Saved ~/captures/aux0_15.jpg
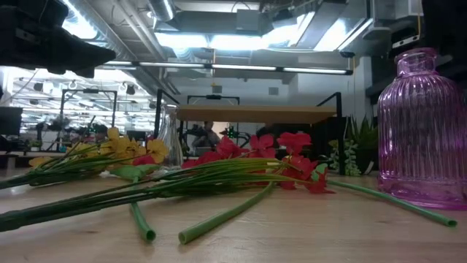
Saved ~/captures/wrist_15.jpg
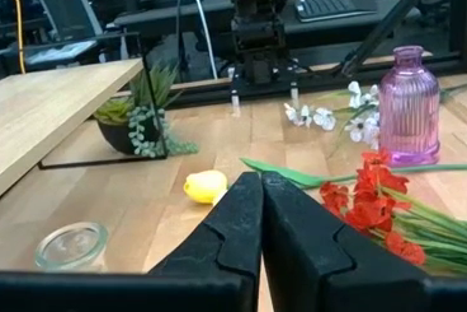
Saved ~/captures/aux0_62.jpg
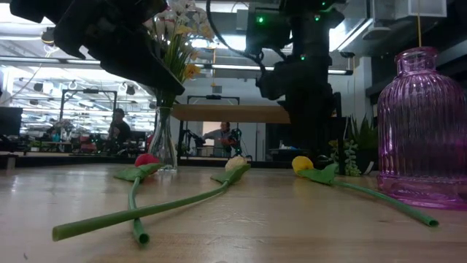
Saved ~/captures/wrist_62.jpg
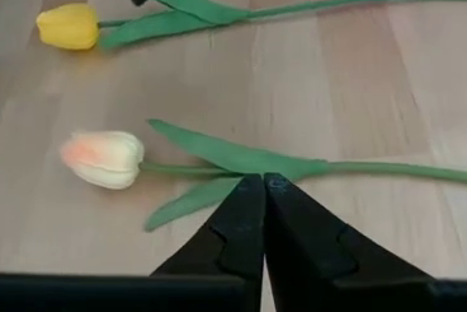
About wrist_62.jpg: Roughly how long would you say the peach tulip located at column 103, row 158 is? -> around 47 mm
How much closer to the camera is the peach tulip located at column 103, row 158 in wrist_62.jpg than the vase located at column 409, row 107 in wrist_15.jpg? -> 209 mm
